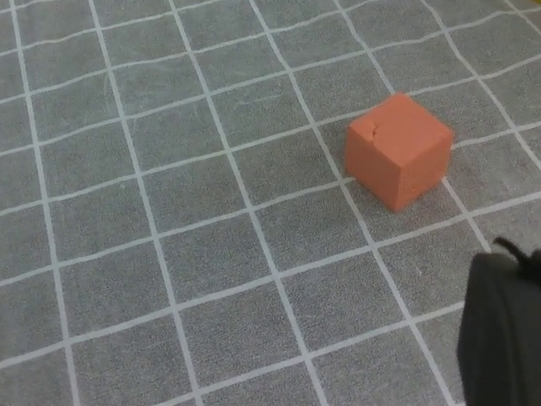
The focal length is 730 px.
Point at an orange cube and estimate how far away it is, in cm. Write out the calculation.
Pixel: (397, 137)
Edges: (360, 117), (437, 183)
Size in pixels = √((437 - 360)² + (183 - 117)²) = 101 px
Physical size ≈ 5.1 cm
Distance from the camera = focal length · physical size / size in pixels = 730 · 5.1 / 101 = 36.9 cm
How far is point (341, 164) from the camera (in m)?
0.375
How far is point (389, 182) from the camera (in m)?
0.345
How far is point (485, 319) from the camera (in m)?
0.104
